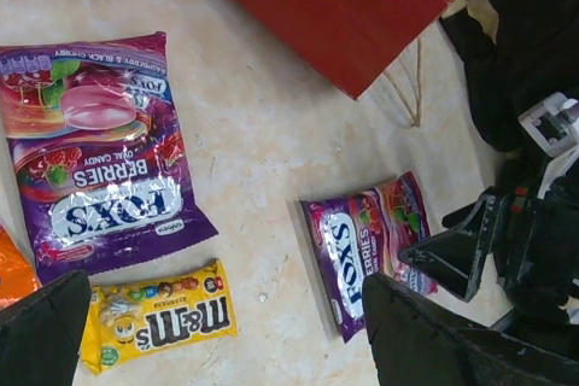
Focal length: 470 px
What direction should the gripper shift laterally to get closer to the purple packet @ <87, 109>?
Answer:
Left
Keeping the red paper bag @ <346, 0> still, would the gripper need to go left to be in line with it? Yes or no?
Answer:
No
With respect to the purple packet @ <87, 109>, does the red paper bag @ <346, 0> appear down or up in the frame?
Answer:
Up
